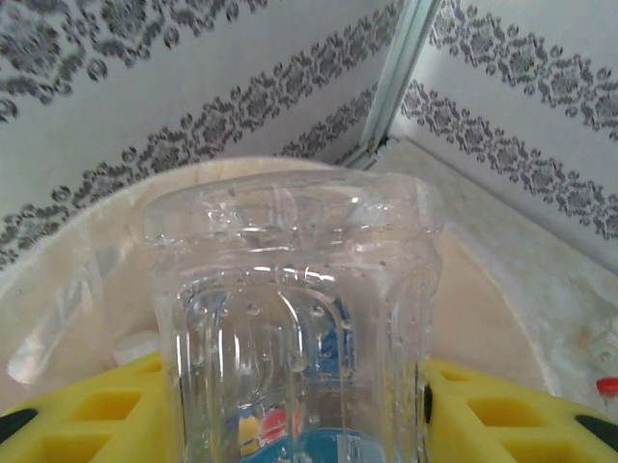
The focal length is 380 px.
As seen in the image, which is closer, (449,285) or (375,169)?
(449,285)

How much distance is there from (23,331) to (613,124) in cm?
63.5

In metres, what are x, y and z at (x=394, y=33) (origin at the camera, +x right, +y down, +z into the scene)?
(0.134, -0.294, 0.550)

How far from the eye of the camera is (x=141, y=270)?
24.9cm

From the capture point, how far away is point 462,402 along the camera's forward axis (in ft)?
0.229

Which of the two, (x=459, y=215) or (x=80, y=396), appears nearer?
(x=80, y=396)

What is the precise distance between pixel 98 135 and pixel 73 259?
0.120 m

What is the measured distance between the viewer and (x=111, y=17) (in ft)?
0.766

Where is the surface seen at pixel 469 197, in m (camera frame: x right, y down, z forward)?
(0.281, -0.063, 0.636)

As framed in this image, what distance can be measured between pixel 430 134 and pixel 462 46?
15.5cm

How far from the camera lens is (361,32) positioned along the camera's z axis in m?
0.478

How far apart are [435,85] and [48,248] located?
590 millimetres

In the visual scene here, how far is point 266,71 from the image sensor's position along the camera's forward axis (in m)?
0.384

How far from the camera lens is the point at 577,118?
49.8 centimetres

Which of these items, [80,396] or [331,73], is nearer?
[80,396]

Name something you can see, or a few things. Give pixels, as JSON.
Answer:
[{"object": "clear bottle", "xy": [291, 280]}]

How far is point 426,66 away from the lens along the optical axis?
1.945 ft

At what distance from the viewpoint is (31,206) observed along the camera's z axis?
0.272 m
